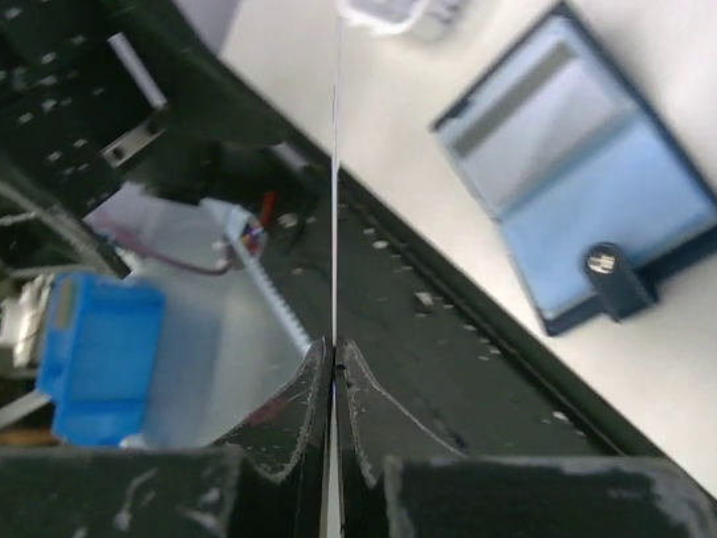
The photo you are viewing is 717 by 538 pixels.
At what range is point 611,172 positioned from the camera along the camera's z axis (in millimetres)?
267

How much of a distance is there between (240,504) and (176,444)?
663mm

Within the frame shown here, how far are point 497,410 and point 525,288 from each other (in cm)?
7.4

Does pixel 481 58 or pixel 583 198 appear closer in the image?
pixel 583 198

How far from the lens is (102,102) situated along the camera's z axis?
22.3cm

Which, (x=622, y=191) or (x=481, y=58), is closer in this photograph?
(x=622, y=191)

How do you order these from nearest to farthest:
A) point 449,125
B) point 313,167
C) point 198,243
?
point 449,125 → point 313,167 → point 198,243

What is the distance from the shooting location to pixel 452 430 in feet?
1.070

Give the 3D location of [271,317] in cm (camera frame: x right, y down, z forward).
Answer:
(-8.5, 4.7, 50.3)

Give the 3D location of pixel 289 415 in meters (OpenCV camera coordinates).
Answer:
(-0.012, 0.025, 0.088)

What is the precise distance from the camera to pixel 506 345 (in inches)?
12.38

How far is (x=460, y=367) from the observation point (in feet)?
1.089

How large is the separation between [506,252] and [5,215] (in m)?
0.258

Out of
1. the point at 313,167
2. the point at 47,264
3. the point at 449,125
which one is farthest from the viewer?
the point at 313,167

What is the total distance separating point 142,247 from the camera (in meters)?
0.805

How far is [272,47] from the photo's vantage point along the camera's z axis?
1.911 feet

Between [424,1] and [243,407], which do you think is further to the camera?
[243,407]

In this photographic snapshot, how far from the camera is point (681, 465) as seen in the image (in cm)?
23.6

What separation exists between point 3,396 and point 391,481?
334.3 cm

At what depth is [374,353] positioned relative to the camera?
0.389 meters

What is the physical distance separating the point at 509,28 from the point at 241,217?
345 millimetres

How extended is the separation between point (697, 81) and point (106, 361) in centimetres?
67.5

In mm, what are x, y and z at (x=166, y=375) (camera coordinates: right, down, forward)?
(-254, 141, 677)
